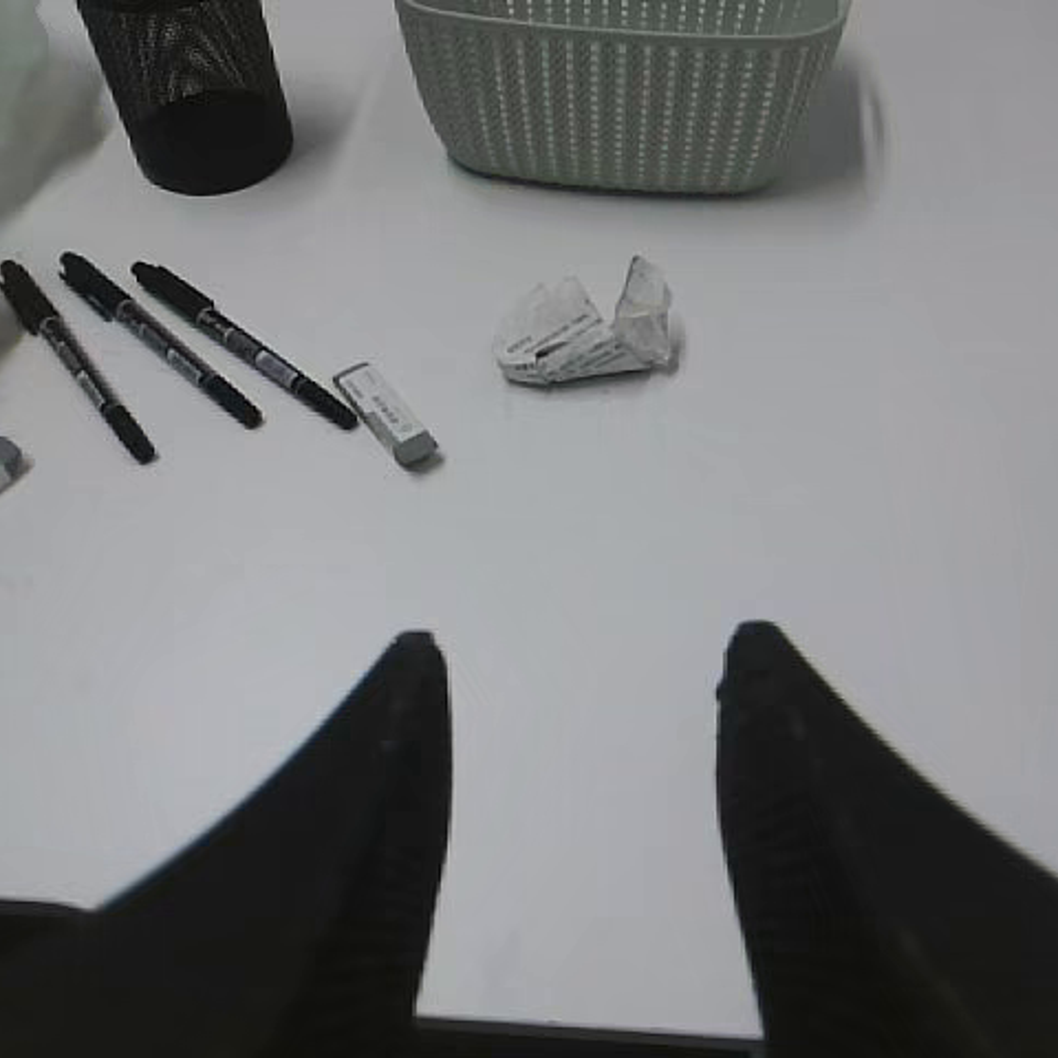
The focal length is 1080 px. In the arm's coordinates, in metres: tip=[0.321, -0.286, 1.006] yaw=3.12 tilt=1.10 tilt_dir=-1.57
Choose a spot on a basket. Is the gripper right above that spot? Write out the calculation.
Basket: pixel (620, 100)
Where the gripper would land: below the picture
Offset right in the picture: about 0.012 m
Offset up in the picture: about 0.360 m
Picture right, in the arm's axes = (cos(yaw), sin(yaw)) = (cos(3.12), sin(3.12)) = (-1.000, 0.022)
Picture up, in the arm's axes = (-sin(yaw), cos(yaw)) = (-0.022, -1.000)
Move = offset right * picture right + offset up * picture up = 0.012 * (-1.000, 0.022) + 0.360 * (-0.022, -1.000) = (-0.020, -0.360) m
New position = tip + move = (0.321, -0.286) + (-0.020, -0.360) = (0.301, -0.646) m
Length of the move = sqrt((-0.020)^2 + (-0.360)^2) = 0.361 m
Lined up (within 0.02 m)? 0.361 >= 0.02, so no
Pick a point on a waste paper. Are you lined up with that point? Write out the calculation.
Waste paper: pixel (587, 331)
Where the gripper would land: below the picture
Offset right in the picture: about -0.005 m
Offset up in the picture: about 0.262 m
Picture right, in the arm's axes = (cos(yaw), sin(yaw)) = (cos(3.12), sin(3.12)) = (-1.000, 0.022)
Picture up, in the arm's axes = (-sin(yaw), cos(yaw)) = (-0.022, -1.000)
Move = offset right * picture right + offset up * picture up = -0.005 * (-1.000, 0.022) + 0.262 * (-0.022, -1.000) = (-0.001, -0.262) m
New position = tip + move = (0.321, -0.286) + (-0.001, -0.262) = (0.320, -0.548) m
Length of the move = sqrt((-0.001)^2 + (-0.262)^2) = 0.262 m
Lined up (within 0.02 m)? 0.262 >= 0.02, so no
